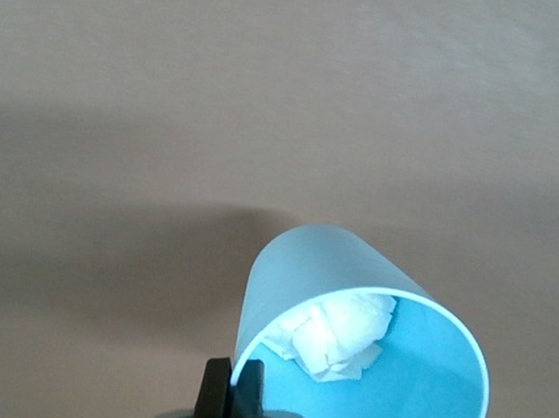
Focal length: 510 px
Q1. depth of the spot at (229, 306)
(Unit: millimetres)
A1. About 282 millimetres from the camera.

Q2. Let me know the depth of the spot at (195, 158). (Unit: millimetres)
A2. Its depth is about 261 millimetres.

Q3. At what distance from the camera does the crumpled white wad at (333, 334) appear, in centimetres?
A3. 21.0 centimetres from the camera.

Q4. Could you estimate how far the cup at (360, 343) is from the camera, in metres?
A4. That's 0.211 metres.

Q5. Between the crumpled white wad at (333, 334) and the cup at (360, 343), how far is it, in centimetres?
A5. approx 1.2 centimetres

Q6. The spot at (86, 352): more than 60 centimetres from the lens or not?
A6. No.

